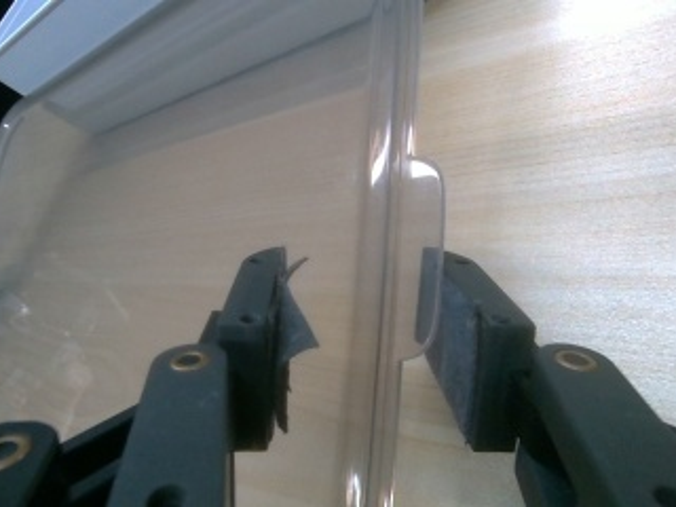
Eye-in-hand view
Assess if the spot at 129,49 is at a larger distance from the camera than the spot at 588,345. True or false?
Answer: True
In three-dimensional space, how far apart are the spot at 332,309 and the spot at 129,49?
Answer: 7.5 inches
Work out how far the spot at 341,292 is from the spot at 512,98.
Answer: 3.3 inches
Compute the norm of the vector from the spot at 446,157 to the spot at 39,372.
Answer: 9.5 inches
